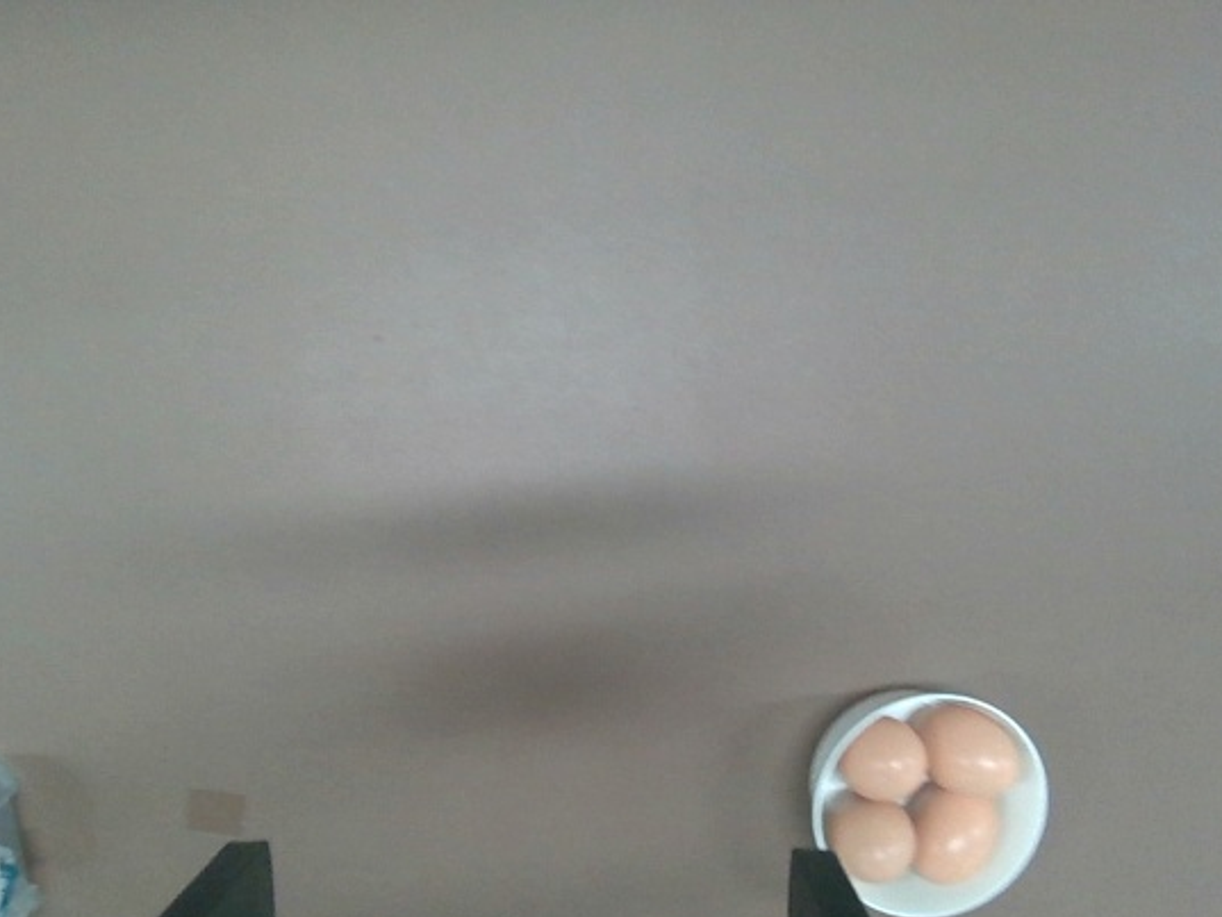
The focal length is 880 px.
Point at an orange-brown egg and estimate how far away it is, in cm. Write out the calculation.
Position in the image: (972, 752)
Endpoints: (957, 704), (984, 796)
Size in pixels = sqrt((984 - 957)**2 + (796 - 704)**2) = 96 px
Actual size ~ 4.6 cm
Depth = focal length * actual size / size in pixels = 880 * 4.6 / 96 = 42.2 cm
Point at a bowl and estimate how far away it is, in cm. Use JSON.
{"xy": [922, 899], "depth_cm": 45.2}
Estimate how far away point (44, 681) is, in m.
0.450
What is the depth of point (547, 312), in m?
0.440
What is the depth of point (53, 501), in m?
0.438
